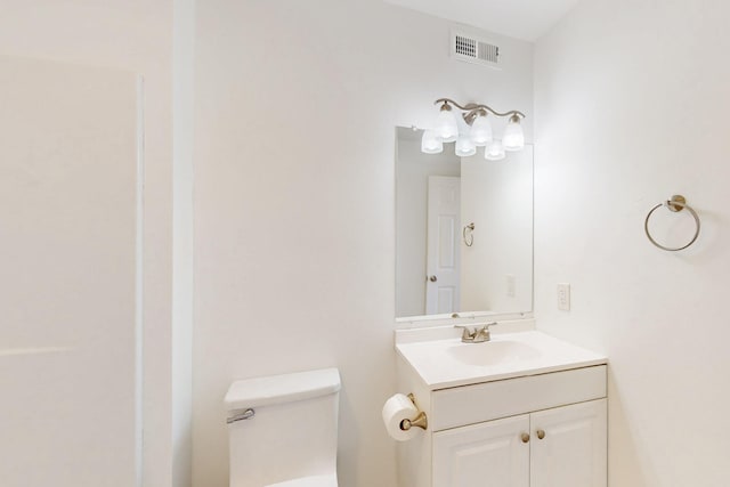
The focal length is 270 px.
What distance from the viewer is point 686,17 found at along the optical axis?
92 cm

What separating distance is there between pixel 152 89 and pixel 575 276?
6.11 feet

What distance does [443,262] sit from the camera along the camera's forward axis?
142 centimetres

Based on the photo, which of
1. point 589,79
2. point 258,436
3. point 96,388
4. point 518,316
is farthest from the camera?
point 518,316

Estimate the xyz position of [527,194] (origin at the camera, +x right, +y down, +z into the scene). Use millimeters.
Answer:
(927, -280, 1551)

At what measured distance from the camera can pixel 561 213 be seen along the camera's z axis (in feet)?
4.54

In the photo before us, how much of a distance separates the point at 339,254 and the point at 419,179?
22.2 inches

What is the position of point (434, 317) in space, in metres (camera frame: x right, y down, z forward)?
(0.35, 0.38, 1.39)

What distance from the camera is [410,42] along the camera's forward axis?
136 cm

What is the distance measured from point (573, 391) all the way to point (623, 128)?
3.55ft

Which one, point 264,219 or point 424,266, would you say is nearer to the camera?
point 264,219

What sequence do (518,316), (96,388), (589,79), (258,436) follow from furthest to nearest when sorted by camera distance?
1. (518,316)
2. (589,79)
3. (258,436)
4. (96,388)

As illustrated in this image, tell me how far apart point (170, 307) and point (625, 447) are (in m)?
1.77

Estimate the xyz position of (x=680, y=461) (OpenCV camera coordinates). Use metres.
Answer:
(1.06, 0.73, 0.92)

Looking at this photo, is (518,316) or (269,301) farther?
(518,316)

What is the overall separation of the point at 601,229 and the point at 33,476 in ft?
6.98

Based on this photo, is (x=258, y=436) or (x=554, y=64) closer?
(x=258, y=436)

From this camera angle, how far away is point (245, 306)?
1146mm

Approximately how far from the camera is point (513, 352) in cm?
134

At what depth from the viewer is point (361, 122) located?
4.23 ft

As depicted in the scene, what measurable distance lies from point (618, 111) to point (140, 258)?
1859mm

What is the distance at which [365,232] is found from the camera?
1292 millimetres

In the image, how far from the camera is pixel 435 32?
1395mm
